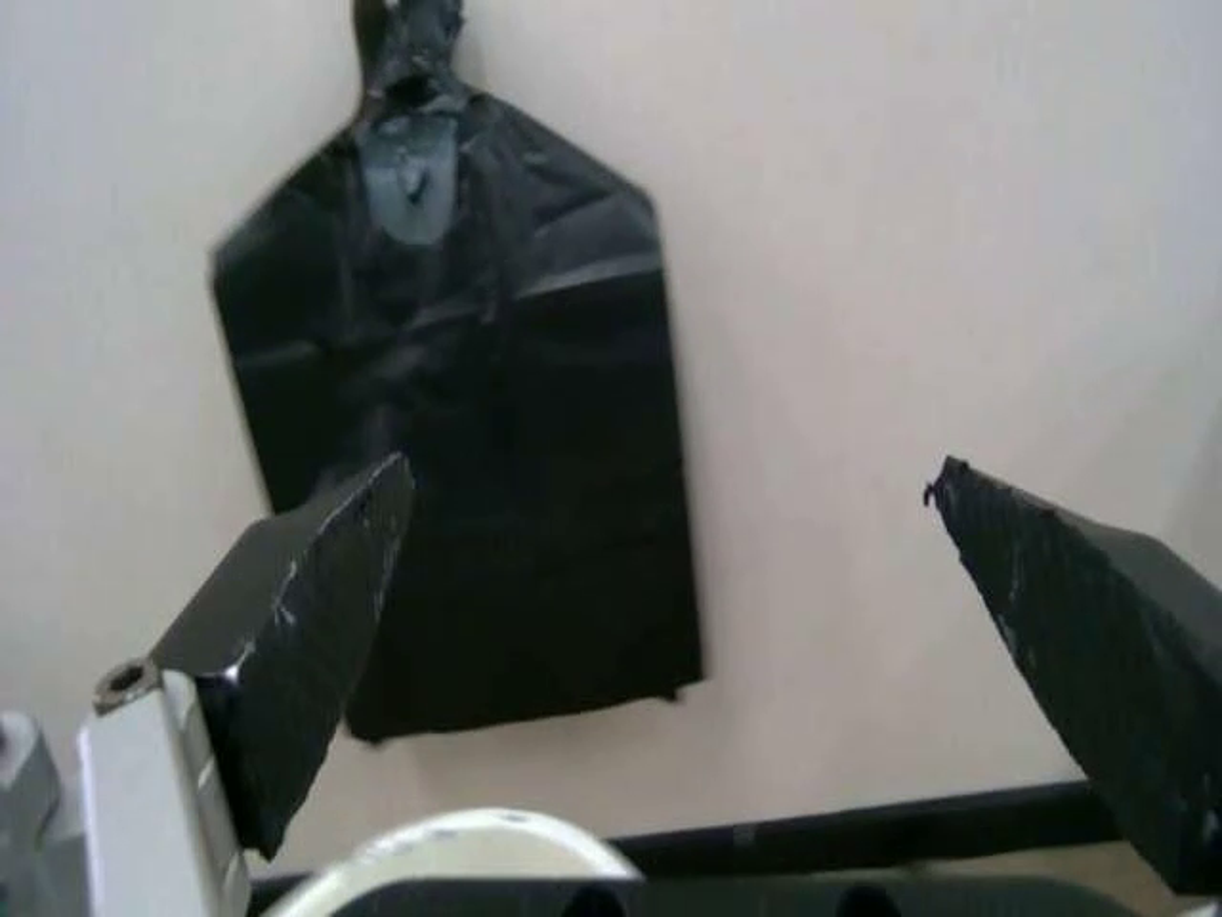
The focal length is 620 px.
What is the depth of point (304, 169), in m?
0.408
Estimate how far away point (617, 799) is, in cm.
60.1
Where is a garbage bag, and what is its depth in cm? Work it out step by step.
Position in the image: (443, 297)
Edge pixels: (241, 391), (670, 324)
Size in the image = sqrt((670 - 241)**2 + (391 - 324)**2) = 434 px
Actual size ~ 29.3 cm
Depth = focal length * actual size / size in the image = 620 * 29.3 / 434 = 41.9 cm
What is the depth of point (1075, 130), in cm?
42.1
